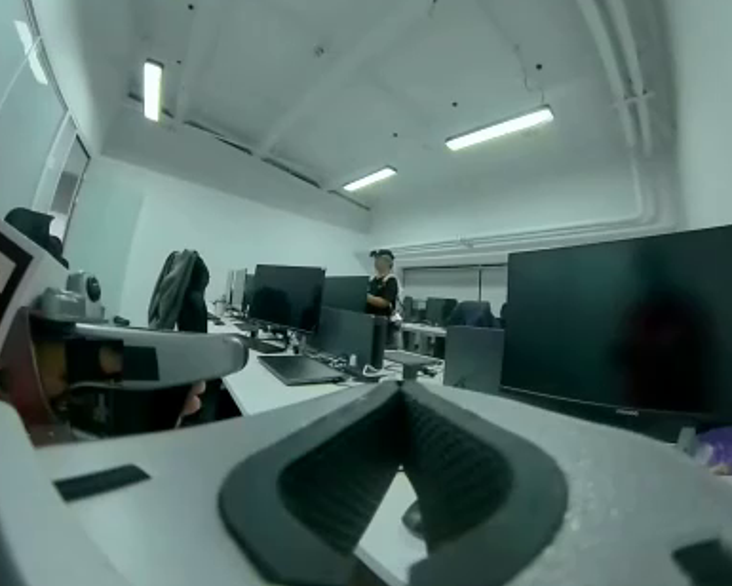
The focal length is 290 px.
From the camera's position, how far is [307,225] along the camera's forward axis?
548.8 cm

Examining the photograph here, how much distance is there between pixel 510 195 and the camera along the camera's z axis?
3529 mm

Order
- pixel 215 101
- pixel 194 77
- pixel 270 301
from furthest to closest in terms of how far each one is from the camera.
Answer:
pixel 215 101, pixel 194 77, pixel 270 301

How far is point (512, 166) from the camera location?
349.8 cm

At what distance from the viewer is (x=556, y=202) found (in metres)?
2.979

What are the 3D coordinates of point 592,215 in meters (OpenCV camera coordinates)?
(2.595, -0.804, 2.615)

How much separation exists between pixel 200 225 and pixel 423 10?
169.16 inches

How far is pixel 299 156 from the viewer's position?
480.2 centimetres

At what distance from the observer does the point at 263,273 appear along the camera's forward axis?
1860 millimetres

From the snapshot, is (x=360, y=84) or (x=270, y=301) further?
(x=360, y=84)

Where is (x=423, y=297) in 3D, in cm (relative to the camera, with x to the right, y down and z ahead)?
(109.4, 10.6, 548.4)

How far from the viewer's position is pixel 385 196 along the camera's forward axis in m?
5.979

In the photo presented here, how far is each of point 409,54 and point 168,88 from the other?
3624mm

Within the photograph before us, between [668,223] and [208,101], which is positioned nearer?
[668,223]

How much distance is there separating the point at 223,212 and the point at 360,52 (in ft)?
11.273

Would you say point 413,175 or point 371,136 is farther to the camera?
point 413,175

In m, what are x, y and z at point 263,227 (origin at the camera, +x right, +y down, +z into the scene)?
(-1.854, -1.127, 4.949)

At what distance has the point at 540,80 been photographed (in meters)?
2.065

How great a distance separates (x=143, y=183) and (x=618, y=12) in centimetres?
573.0

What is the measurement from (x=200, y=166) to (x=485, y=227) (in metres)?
4.688

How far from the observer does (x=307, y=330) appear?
156.5 centimetres

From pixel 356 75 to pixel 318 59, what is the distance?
45.6cm

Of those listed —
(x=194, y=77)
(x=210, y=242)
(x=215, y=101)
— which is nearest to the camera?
(x=194, y=77)
